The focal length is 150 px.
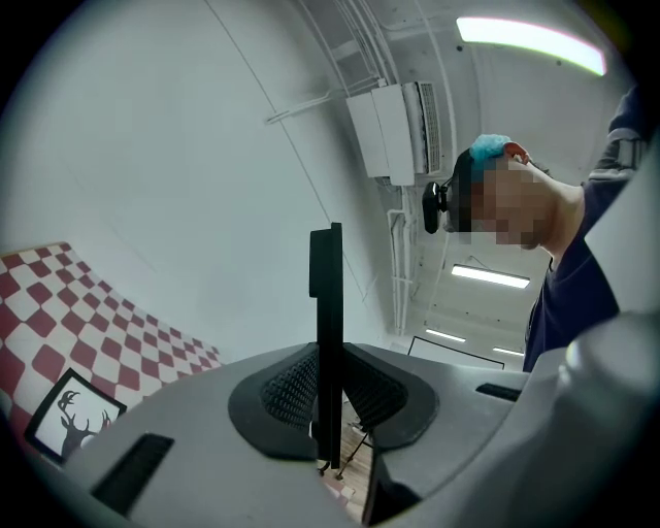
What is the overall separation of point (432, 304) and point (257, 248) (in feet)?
15.30

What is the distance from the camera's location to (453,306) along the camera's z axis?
3479 mm

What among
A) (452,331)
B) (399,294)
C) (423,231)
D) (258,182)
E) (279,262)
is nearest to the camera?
(258,182)

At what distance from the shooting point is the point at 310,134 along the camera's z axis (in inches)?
42.70

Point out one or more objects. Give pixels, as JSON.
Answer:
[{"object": "handset", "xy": [328, 308]}]

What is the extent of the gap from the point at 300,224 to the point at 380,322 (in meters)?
3.42

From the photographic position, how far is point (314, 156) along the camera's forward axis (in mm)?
1165

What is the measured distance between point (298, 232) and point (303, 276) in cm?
38.8

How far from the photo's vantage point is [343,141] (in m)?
1.45

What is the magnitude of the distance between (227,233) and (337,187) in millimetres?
1155

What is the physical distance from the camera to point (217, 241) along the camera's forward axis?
0.74m

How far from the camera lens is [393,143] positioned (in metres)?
1.17

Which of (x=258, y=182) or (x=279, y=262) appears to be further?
(x=279, y=262)

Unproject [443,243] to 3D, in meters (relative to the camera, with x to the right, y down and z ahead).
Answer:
(2.110, -0.393, 2.484)

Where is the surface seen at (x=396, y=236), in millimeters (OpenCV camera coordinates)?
(887, -377, 1946)

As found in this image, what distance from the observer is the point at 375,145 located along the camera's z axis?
1266 millimetres

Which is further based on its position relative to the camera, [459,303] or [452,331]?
[452,331]

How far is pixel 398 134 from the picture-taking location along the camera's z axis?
1084 millimetres
